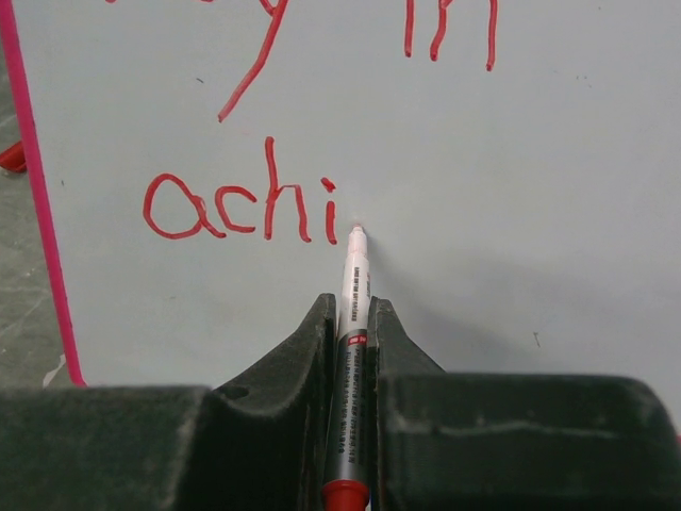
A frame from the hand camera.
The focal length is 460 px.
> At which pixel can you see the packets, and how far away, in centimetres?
This photo doesn't show any packets.
